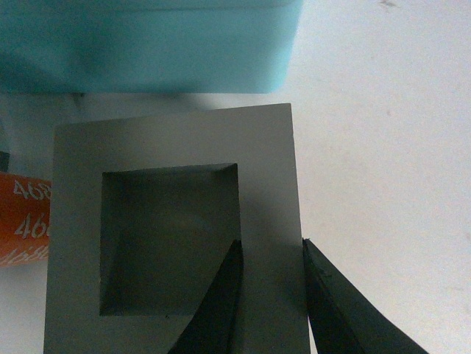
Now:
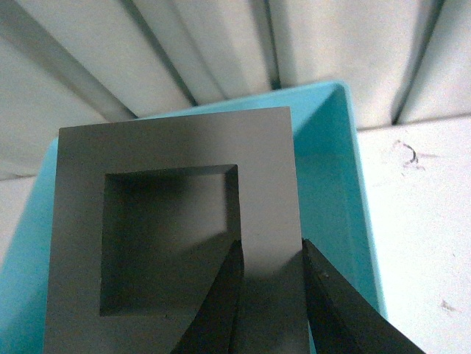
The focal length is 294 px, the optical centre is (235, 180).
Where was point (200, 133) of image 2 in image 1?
moved
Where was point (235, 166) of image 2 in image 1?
moved
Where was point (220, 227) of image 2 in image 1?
moved
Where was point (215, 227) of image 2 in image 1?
moved
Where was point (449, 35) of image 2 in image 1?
out of view
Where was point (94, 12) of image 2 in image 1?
out of view
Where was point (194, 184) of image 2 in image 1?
moved
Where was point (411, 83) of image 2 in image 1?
out of view
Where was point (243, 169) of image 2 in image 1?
moved
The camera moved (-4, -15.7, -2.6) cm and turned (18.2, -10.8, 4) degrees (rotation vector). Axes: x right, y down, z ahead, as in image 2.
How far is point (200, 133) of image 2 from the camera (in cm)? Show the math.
In image 1: it moved, so can't triangulate
Depth ≈ 10.1 cm
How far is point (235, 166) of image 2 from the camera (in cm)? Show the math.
In image 1: it moved, so can't triangulate
Depth ≈ 10.0 cm
